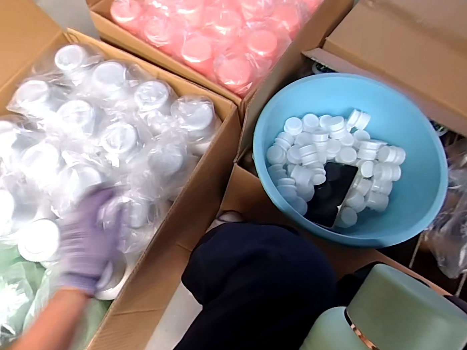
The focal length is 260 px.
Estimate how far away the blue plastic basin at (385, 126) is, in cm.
57.7
